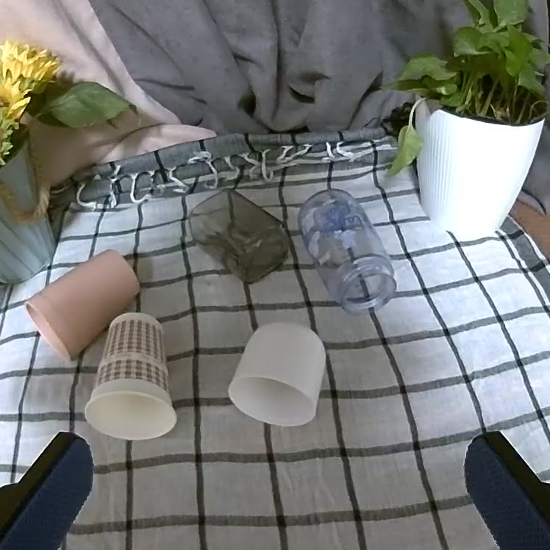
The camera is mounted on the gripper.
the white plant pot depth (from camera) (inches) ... 16.2
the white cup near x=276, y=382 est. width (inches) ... 2.5
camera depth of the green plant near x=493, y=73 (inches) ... 14.9
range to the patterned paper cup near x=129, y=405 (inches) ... 13.3
